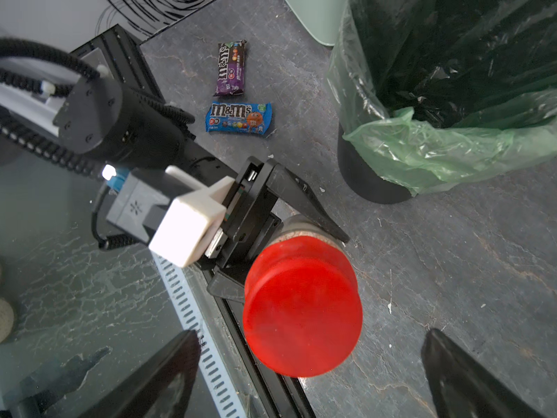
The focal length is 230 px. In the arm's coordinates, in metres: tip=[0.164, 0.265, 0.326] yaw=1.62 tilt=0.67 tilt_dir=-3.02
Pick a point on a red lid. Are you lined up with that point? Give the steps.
Red lid: at (302, 308)
Spot straight below the gripper: (315, 324)
Error right in the image ≈ -0.007 m
Error up in the image ≈ 0.008 m
Image right, in the arm's axes = (cos(yaw), sin(yaw)) = (cos(1.62), sin(1.62)) = (-0.049, 0.999)
Image up, in the arm's axes = (-sin(yaw), cos(yaw)) = (-0.999, -0.049)
Move = error right × image right + error up × image up = -0.007 × (-0.049, 0.999) + 0.008 × (-0.999, -0.049) = (-0.008, -0.007) m
Goal = tip + move = (0.164, 0.265) + (-0.008, -0.007) = (0.156, 0.258) m
Length of the move = √((-0.008)² + (-0.007)²) = 0.011 m
Lined up (within 0.02 m)? 0.011 < 0.02, so yes
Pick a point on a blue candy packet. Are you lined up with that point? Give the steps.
Blue candy packet: at (246, 118)
Spot straight below the gripper: (315, 324)
Error right in the image ≈ -0.145 m
Error up in the image ≈ 0.279 m
Image right, in the arm's axes = (cos(yaw), sin(yaw)) = (cos(1.62), sin(1.62)) = (-0.049, 0.999)
Image up, in the arm's axes = (-sin(yaw), cos(yaw)) = (-0.999, -0.049)
Move = error right × image right + error up × image up = -0.145 × (-0.049, 0.999) + 0.279 × (-0.999, -0.049) = (-0.272, -0.159) m
Goal = tip + move = (0.164, 0.265) + (-0.272, -0.159) = (-0.108, 0.106) m
Length of the move = √((-0.272)² + (-0.159)²) = 0.315 m
Lined up (within 0.02 m)? 0.315 ≥ 0.02, so no
